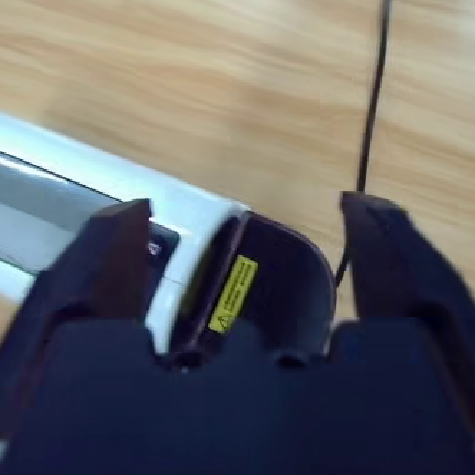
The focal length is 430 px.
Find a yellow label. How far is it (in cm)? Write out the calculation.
Pixel: (243, 274)
Endpoints: (217, 332), (249, 258)
Size in pixels = sqrt((249 - 217)**2 + (332 - 258)**2) = 81 px
Physical size ~ 4.6 cm
Distance = focal length * physical size / size in pixels = 430 * 4.6 / 81 = 24.4 cm
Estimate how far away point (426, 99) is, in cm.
42.0
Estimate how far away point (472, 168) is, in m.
0.403
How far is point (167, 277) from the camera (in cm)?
19.7
